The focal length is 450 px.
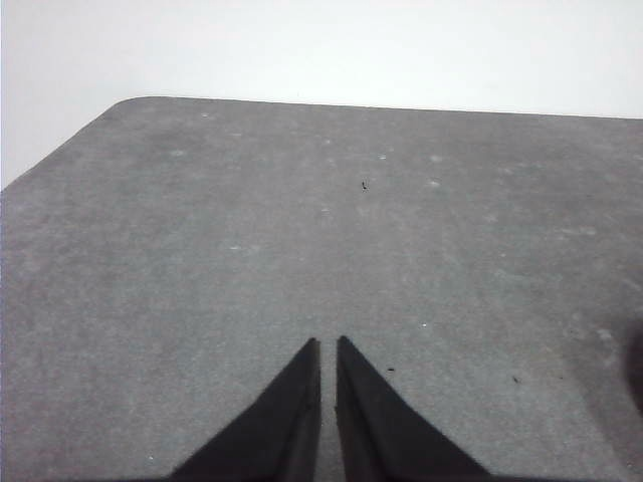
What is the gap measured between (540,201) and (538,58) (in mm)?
318

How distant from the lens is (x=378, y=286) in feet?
1.107

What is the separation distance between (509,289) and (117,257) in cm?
29.8

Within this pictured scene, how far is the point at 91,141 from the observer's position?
54.6 cm

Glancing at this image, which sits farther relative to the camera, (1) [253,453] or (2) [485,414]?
(2) [485,414]

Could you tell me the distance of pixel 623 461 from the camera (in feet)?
0.747

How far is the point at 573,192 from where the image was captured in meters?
0.488

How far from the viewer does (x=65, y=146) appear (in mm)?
529

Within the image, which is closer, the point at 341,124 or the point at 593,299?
the point at 593,299

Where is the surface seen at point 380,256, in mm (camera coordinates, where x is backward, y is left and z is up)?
(-369, -42, -12)

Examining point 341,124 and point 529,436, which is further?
point 341,124

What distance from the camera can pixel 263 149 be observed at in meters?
0.552

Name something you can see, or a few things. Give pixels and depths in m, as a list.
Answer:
- desk (127, 105): 0.667 m

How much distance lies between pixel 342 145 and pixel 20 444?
1.472 feet

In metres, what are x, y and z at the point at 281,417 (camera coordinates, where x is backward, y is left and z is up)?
(-0.083, 0.009, -0.032)

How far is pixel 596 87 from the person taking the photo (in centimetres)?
69.8

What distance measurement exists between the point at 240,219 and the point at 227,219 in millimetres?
11

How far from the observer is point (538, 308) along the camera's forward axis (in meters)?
0.324
